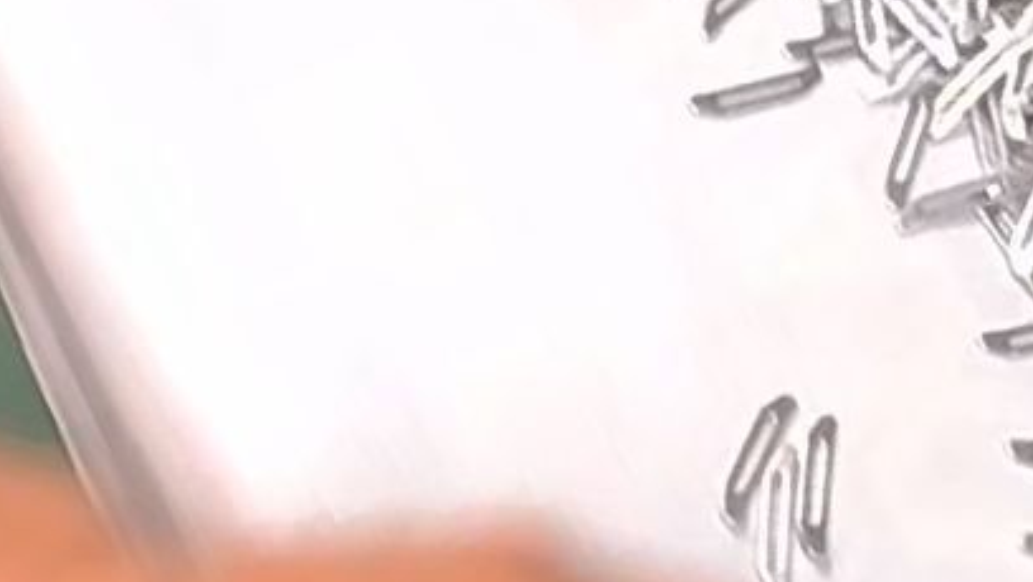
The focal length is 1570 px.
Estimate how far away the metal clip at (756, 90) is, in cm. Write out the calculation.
Edge pixels: (695, 113), (822, 73)
Physical span ≈ 3.2 cm
Span in the image = √((822 - 695)² + (113 - 73)²) = 133 px
Depth = focal length · physical span / span in the image = 1570 · 3.2 / 133 = 37.8 cm
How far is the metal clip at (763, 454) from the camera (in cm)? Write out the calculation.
Edge pixels: (787, 395), (726, 524)
Physical span ≈ 3.2 cm
Span in the image = √((787 - 726)² + (524 - 395)²) = 143 px
Depth = focal length · physical span / span in the image = 1570 · 3.2 / 143 = 35.1 cm
